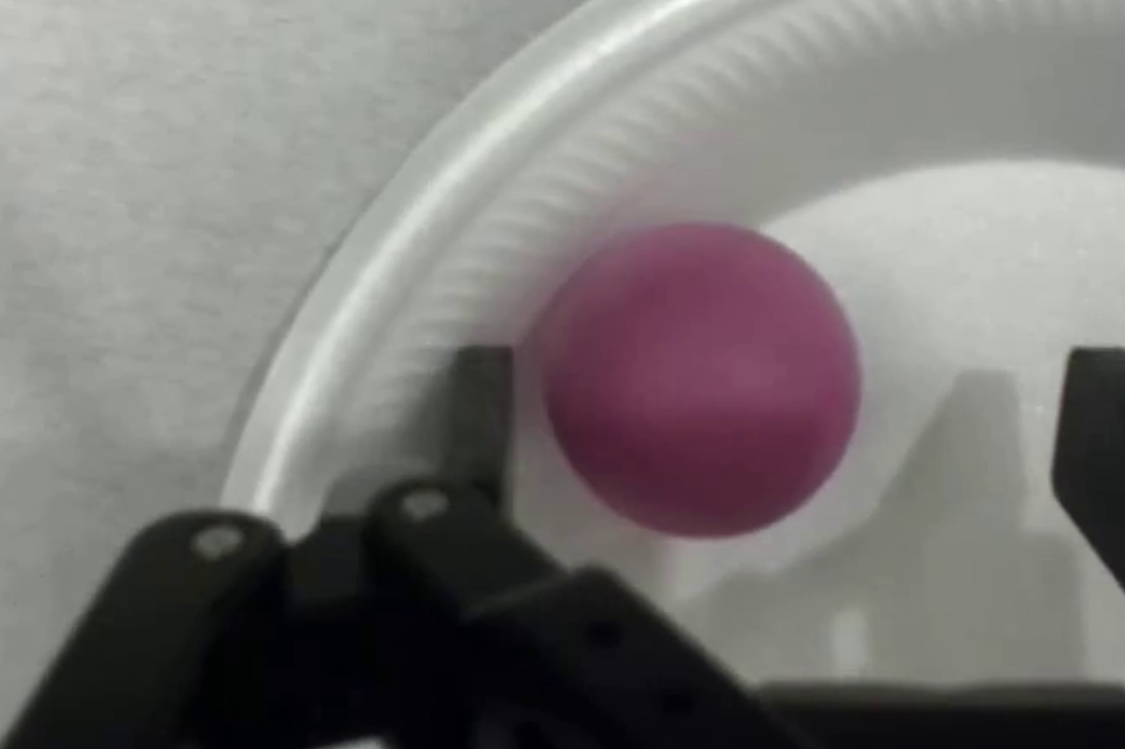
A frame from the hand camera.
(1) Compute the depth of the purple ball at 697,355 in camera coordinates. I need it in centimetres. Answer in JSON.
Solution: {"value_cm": 14.8}
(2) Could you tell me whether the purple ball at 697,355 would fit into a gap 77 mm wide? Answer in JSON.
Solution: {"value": true}
